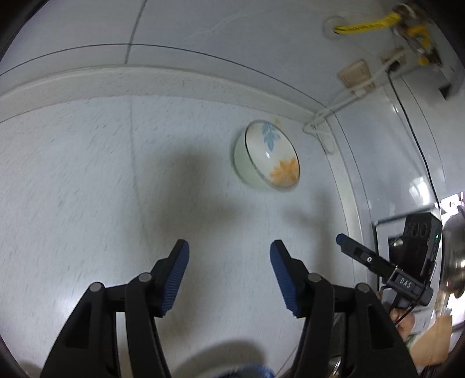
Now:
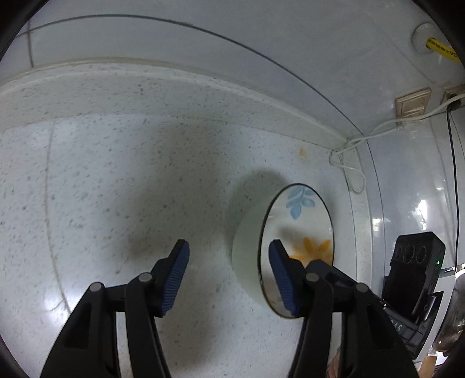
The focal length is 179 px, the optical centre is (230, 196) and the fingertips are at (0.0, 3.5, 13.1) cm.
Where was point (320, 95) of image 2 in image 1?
[278, 81]
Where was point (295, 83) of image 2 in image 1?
[256, 74]
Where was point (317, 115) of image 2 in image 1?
[283, 95]
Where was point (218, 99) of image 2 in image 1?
[211, 88]
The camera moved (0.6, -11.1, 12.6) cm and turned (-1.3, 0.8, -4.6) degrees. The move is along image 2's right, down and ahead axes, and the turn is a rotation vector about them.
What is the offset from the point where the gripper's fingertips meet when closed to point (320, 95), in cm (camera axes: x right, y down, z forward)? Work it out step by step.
Same point in image 1: (278, 81)
Lens distortion: significant, but it mostly cancels in the depth
Without the rotation = (278, 81) rotated by (1.3, -0.8, 4.6) degrees = (285, 80)
Shift in x = 285 - 320 = -35 px
Pixels from centre = 285 - 230 = 55 px
Depth = (focal length * move right - pixels from centre * move ahead) / shift = (179 * 0.6 - 55 * 12.6) / (-35) = (107.4 - 693) / (-35) = -585.6 / (-35) = 16.7 cm
Right of the camera ~ 10.6 cm
Down from the camera ~ -11.9 cm
From the fingertips = (right, down, depth) - fingertips = (10.6, -11.9, 16.7) - (0.0, 3.5, 13.1) = (10.6, -15.4, 3.6) cm
If I closed now, would that point be between the fingertips? no
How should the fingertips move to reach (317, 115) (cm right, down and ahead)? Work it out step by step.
Same point in image 1: (283, 95)
Lens distortion: significant, but it mostly cancels in the depth
Without the rotation = (283, 95) rotated by (1.3, -0.8, 4.6) degrees = (289, 95)
Shift in x = 289 - 317 = -28 px
Pixels from centre = 289 - 230 = 59 px
Depth = (focal length * move right - pixels from centre * move ahead) / shift = (179 * 0.6 - 59 * 12.6) / (-28) = (107.4 - 743.4) / (-28) = -636 / (-28) = 22.7 cm
Right of the camera ~ 13.2 cm
Down from the camera ~ -12.1 cm
From the fingertips = (right, down, depth) - fingertips = (13.2, -12.1, 22.7) - (0.0, 3.5, 13.1) = (13.2, -15.6, 9.6) cm
If I closed now, would that point be between the fingertips? no
